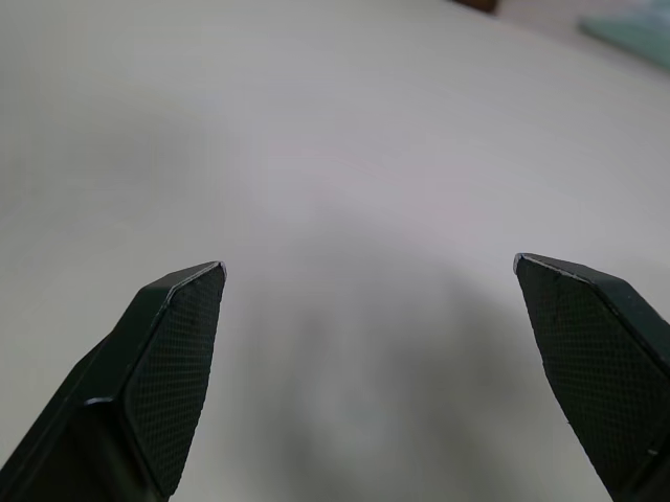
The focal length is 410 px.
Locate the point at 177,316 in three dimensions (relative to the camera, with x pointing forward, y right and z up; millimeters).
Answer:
(73, -27, -12)

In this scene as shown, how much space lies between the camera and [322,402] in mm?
132

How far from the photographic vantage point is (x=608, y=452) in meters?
0.07

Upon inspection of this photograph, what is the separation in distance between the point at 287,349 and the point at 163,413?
0.08m

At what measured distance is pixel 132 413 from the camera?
0.06m

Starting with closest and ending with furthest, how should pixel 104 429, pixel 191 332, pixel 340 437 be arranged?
pixel 104 429 → pixel 191 332 → pixel 340 437

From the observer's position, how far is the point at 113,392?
0.06 m

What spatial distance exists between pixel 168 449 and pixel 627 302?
0.08m

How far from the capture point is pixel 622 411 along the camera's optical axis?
6.4cm

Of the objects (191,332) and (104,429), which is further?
(191,332)

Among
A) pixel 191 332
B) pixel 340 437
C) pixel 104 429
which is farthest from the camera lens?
pixel 340 437

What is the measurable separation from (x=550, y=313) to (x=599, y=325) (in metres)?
0.02

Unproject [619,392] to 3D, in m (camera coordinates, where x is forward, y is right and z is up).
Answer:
(0.065, 0.046, -0.023)

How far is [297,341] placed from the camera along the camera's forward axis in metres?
0.14

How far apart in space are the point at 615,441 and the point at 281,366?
95 millimetres

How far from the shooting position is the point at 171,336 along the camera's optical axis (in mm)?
70

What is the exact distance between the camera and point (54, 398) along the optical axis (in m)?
0.06

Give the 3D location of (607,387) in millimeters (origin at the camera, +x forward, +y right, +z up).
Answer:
(67, 46, -23)

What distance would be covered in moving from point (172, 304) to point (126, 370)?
0.01 m

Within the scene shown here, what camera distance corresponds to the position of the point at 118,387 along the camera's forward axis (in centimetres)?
5.6
